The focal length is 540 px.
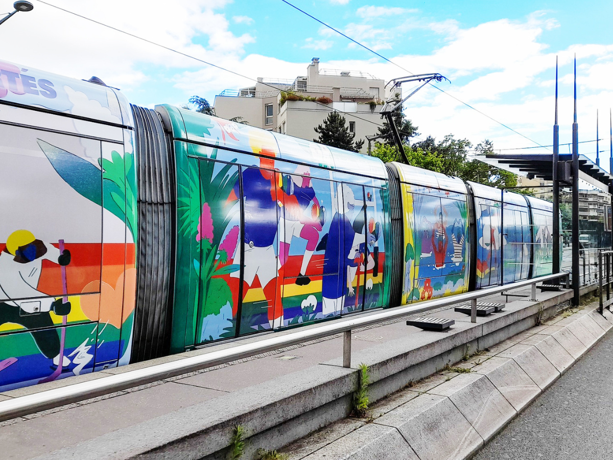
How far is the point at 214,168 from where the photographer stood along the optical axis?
554cm

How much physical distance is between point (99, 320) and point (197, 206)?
1.46 m

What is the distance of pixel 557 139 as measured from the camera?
496 inches

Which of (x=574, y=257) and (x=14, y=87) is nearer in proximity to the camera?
(x=14, y=87)

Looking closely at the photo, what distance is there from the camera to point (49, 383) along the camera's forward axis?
12.7 feet

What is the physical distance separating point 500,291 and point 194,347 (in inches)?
155

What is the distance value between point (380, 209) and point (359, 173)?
770 mm

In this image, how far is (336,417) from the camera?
405 centimetres

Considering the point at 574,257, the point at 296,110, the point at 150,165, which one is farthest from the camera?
the point at 296,110

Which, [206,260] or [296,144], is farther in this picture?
[296,144]

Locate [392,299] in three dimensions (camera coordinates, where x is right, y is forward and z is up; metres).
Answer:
(1.44, 8.95, -1.16)

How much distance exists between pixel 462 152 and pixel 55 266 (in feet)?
221

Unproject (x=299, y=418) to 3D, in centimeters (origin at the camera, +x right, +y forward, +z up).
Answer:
(-5, 366, -129)

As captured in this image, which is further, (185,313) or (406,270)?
(406,270)

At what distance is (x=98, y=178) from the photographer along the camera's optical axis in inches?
176

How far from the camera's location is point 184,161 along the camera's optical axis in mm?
5275

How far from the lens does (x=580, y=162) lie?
12978mm

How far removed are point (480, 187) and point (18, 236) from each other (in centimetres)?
1089

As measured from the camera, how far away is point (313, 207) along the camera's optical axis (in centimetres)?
693

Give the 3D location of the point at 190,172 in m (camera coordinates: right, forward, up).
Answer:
(-1.13, 5.29, 0.56)

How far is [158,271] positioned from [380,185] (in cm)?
466

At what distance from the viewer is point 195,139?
17.9ft

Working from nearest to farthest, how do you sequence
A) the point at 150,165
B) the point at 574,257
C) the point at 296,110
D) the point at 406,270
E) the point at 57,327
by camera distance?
the point at 57,327, the point at 150,165, the point at 406,270, the point at 574,257, the point at 296,110
